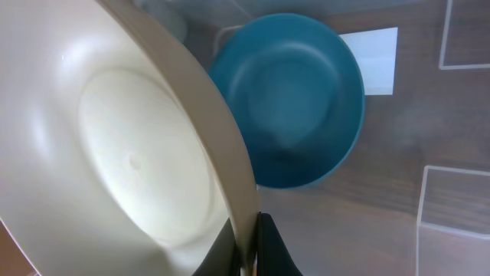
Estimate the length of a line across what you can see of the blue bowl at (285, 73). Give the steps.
Real size ≈ 19.4 cm
Edges: (261, 17), (328, 173)
Apparent size = √((328 - 261)² + (173 - 17)²) = 170 px
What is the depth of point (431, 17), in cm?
25.2
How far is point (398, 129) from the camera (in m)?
0.280
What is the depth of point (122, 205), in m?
0.190
